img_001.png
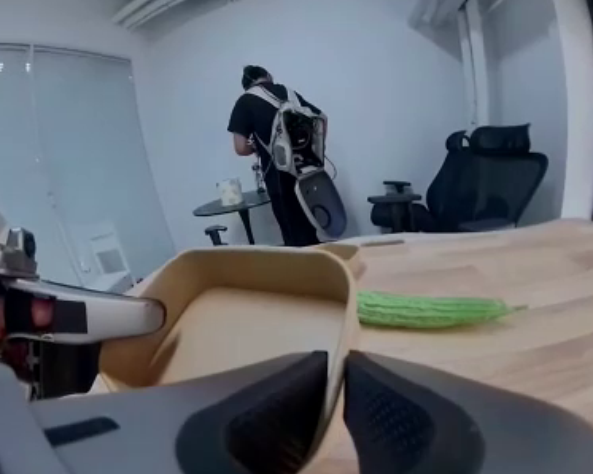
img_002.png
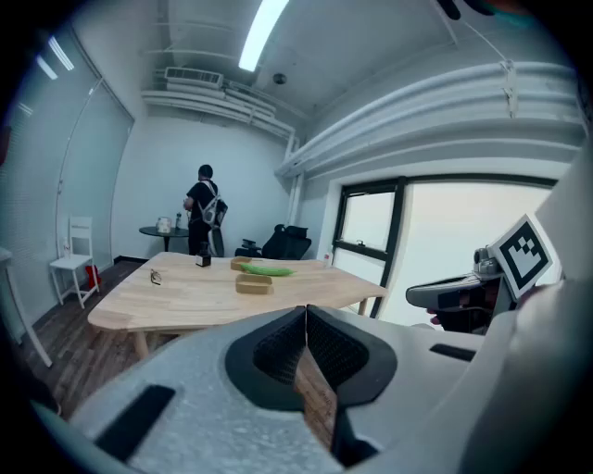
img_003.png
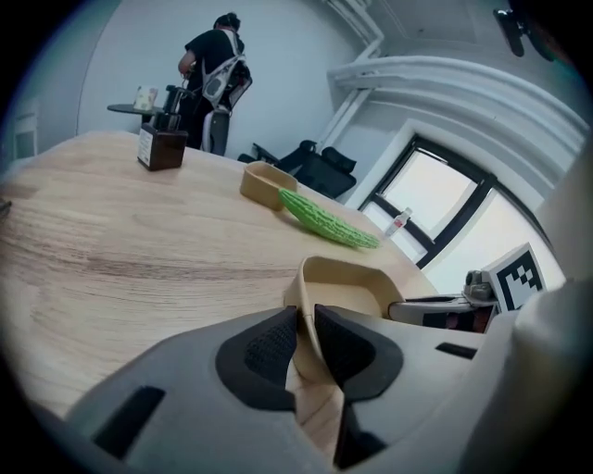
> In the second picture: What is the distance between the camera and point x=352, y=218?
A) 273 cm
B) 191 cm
B) 191 cm
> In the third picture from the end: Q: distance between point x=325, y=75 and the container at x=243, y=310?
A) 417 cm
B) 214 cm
B) 214 cm
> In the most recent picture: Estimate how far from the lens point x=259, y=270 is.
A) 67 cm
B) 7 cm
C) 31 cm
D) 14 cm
D) 14 cm
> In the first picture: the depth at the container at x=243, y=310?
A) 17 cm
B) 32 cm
A) 17 cm
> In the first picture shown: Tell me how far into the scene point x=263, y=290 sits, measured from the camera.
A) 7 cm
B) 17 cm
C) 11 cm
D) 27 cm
B) 17 cm
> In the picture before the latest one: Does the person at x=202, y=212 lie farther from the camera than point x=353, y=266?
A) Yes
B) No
B) No
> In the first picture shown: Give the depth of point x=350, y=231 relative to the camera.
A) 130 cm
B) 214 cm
B) 214 cm
